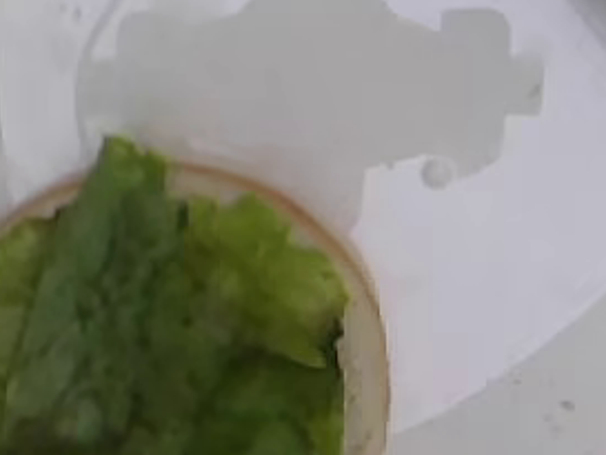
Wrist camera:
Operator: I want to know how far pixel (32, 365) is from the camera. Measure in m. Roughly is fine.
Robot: Pixel (32, 365) has a depth from the camera of 0.21 metres.
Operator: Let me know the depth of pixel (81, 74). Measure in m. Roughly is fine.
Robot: From the lens, pixel (81, 74) is about 0.21 metres away.
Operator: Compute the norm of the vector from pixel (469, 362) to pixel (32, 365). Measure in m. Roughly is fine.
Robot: Taking depth into account, pixel (469, 362) and pixel (32, 365) are 0.09 metres apart.
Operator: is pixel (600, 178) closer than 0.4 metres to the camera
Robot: Yes.
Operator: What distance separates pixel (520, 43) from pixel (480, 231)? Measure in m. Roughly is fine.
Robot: The vector from pixel (520, 43) to pixel (480, 231) has a length of 0.04 metres.
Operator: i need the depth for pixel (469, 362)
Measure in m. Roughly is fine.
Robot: Pixel (469, 362) sits 0.23 metres from the camera.
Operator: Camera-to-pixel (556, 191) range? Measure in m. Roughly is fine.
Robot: The depth of pixel (556, 191) is 0.22 metres.
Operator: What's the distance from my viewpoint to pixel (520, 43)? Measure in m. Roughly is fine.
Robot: The z-distance from the camera to pixel (520, 43) is 0.21 metres.
